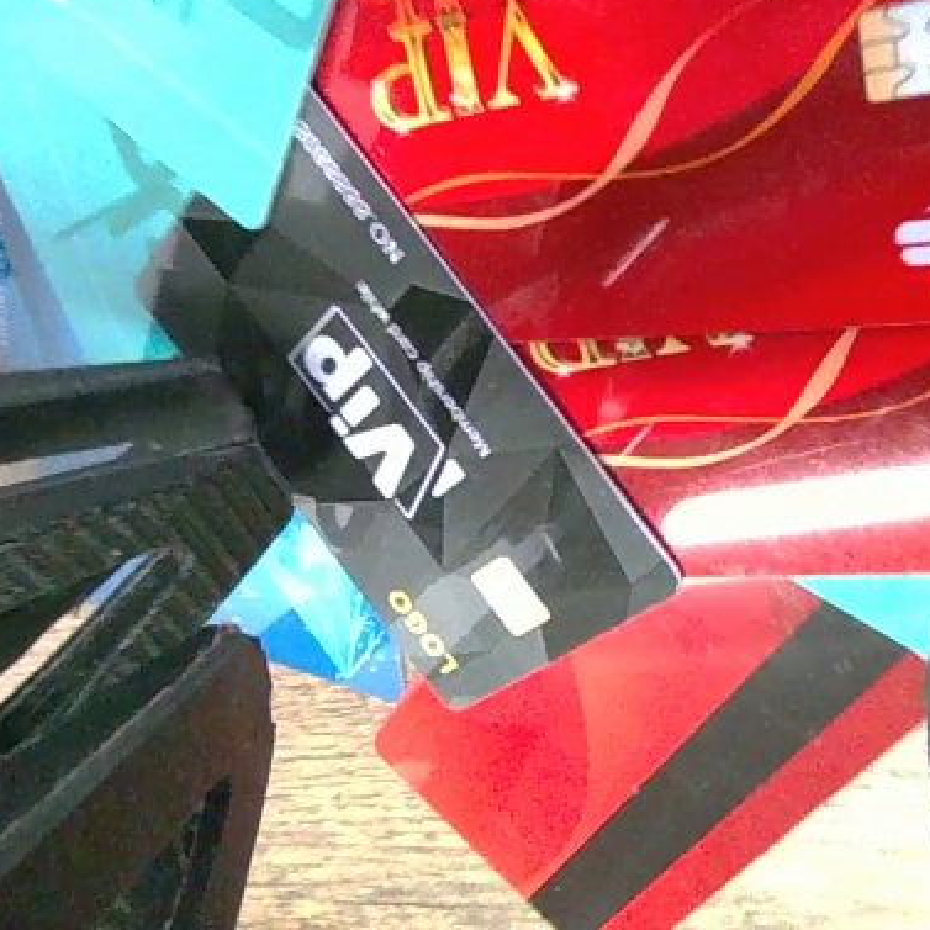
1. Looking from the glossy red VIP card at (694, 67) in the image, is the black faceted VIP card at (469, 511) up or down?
down
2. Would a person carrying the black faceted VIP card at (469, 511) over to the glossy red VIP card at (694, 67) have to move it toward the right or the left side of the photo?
right
